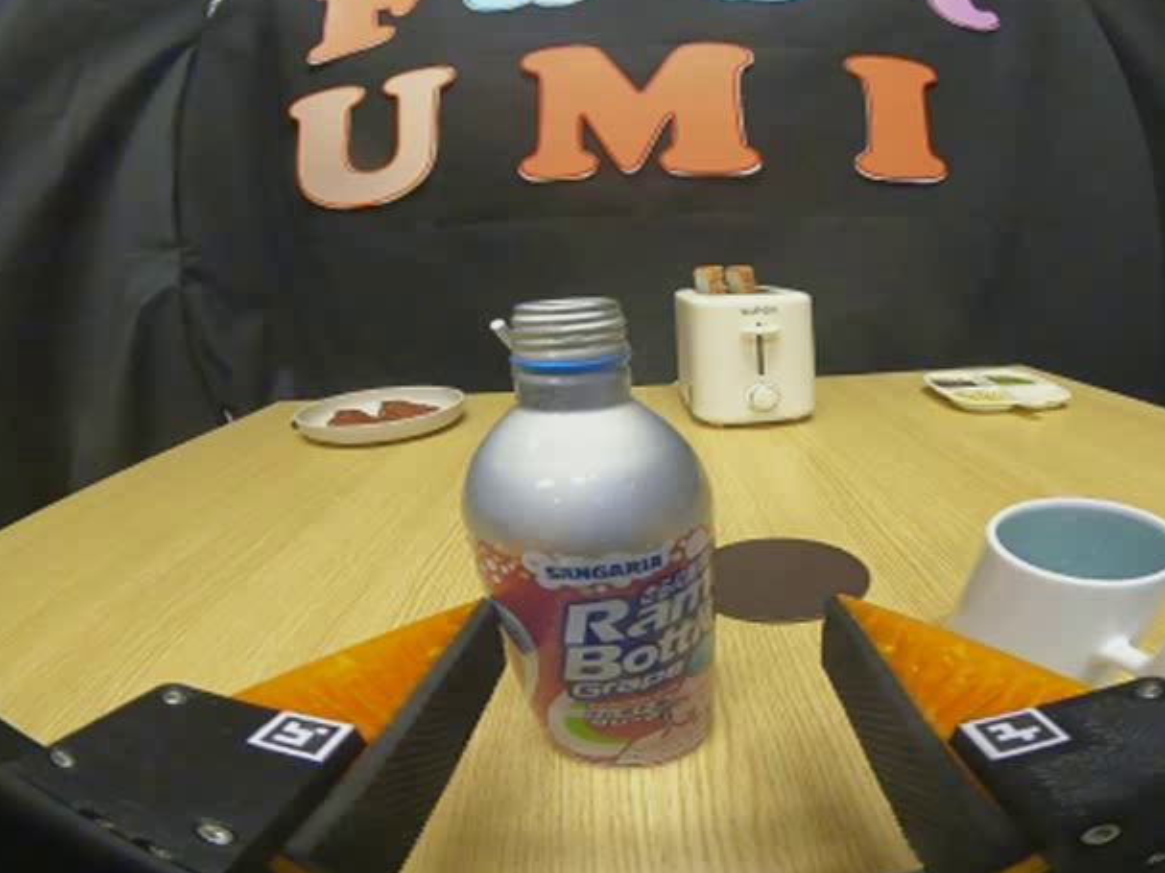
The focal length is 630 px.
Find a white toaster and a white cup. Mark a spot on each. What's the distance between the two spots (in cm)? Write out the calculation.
White toaster: at (747, 350), depth ≈ 59.8 cm
White cup: at (1071, 593), depth ≈ 12.7 cm
Offset across the image ≈ 11.0 cm
Depth offset = 59.8 - 12.7 = 47.1 cm
Distance = √(offset across the image² + depth offset²) = √(11.0² + 47.1²) = 48.4 cm
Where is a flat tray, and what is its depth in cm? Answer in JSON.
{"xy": [997, 390], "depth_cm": 61.1}
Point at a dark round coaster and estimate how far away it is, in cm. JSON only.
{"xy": [787, 576], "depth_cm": 29.7}
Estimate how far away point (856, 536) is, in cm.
33.5
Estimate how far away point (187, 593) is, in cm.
27.5
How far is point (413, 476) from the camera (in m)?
0.498
